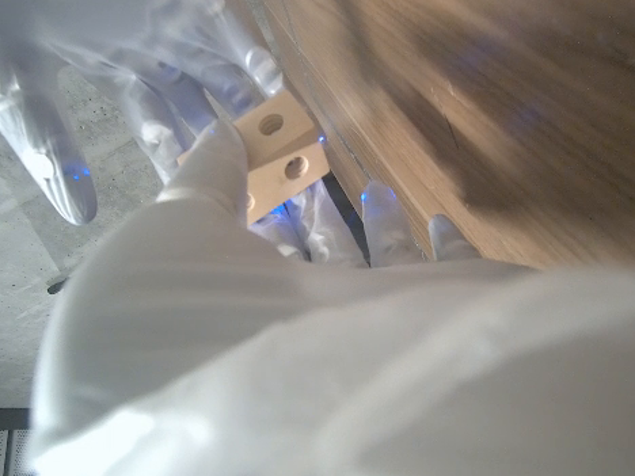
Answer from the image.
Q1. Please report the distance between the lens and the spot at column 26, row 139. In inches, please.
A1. 6.3 in

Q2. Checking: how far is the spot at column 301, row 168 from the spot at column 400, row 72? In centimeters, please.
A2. 11.8 cm

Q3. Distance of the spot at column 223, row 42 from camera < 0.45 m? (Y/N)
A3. Y

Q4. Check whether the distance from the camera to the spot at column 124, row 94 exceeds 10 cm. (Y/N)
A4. Y

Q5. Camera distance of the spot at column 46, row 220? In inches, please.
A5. 31.0 in

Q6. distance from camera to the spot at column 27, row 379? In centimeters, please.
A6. 118.9 cm

